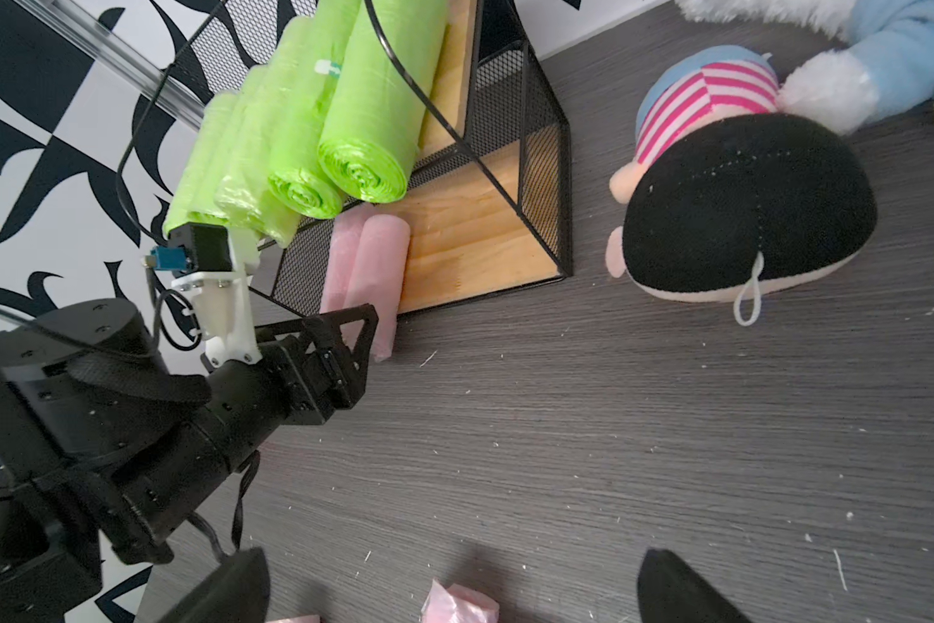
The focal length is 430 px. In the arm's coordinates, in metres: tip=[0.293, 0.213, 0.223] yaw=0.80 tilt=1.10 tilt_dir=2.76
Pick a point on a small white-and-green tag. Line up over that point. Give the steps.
Small white-and-green tag: at (326, 67)
Going straight down, the gripper lands at: (680, 579)
Gap right in the picture ≈ -0.097 m
Gap up in the picture ≈ 0.253 m
Picture right, in the arm's axes = (cos(yaw), sin(yaw)) = (cos(0.80), sin(0.80)) = (0.697, 0.717)
Picture up, in the arm's axes = (-sin(yaw), cos(yaw)) = (-0.717, 0.697)
Move = gap right × picture right + gap up × picture up = -0.097 × (0.697, 0.717) + 0.253 × (-0.717, 0.697) = (-0.249, 0.107) m
New position = tip + move = (0.293, 0.213) + (-0.249, 0.107) = (0.044, 0.320) m
Length of the move = √((-0.249)² + 0.107²) = 0.271 m
Lined up before the move (within 0.02 m)? 0.271 ≥ 0.02, so no
